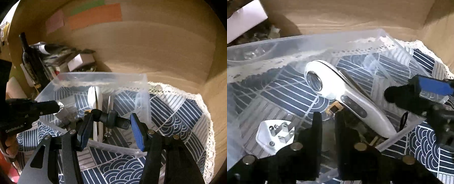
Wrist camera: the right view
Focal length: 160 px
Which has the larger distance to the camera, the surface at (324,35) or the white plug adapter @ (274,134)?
The surface at (324,35)
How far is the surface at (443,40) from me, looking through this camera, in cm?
Approx. 34.9 cm
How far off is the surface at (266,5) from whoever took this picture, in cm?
Approx. 21.9 cm
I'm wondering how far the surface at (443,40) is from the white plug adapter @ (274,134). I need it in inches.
Approx. 17.7 in
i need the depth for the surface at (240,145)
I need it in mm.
Approx. 144 mm
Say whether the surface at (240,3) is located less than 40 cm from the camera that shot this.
Yes
